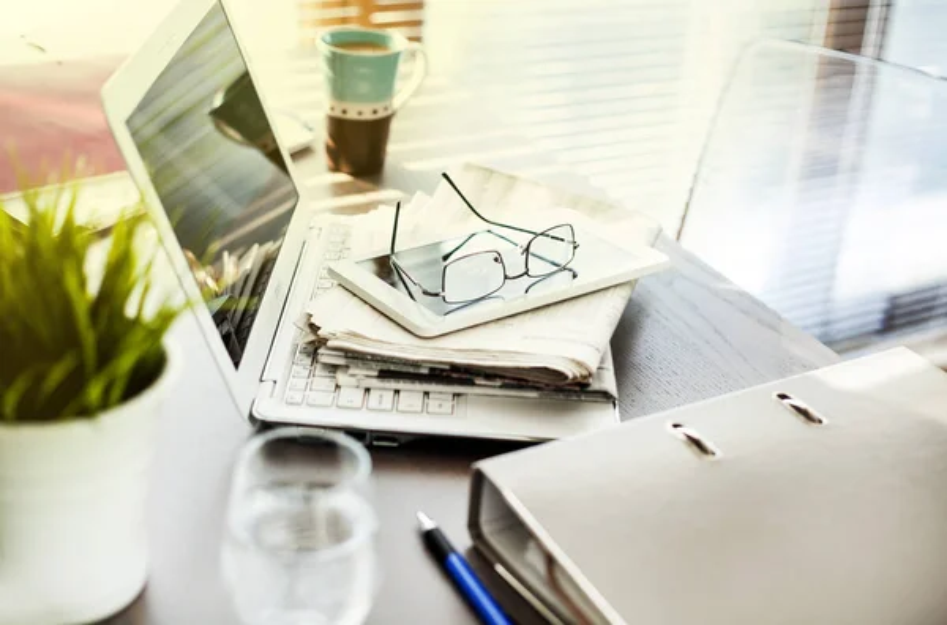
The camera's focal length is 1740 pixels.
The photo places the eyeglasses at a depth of 1.3 meters.
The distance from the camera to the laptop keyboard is 1.2 meters.
